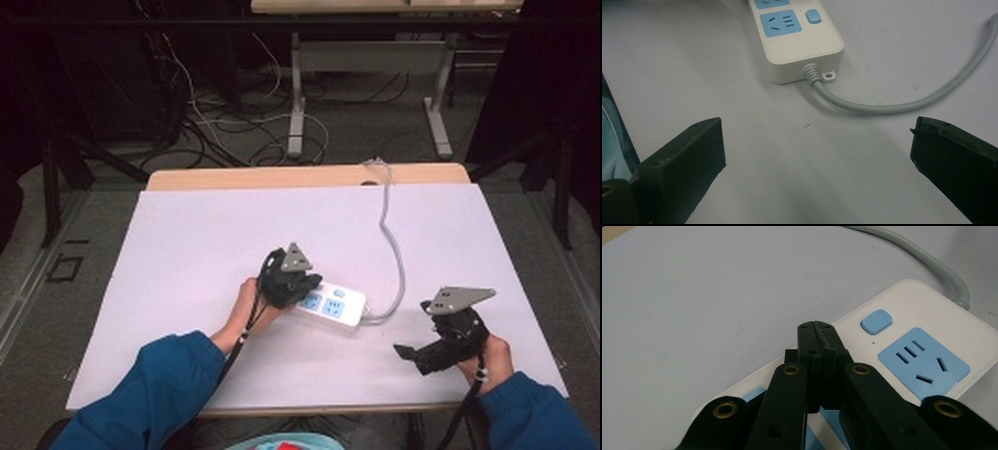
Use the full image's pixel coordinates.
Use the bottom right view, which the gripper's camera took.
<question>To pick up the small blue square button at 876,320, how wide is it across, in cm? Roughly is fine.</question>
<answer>1 cm</answer>
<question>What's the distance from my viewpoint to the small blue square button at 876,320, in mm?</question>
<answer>115 mm</answer>
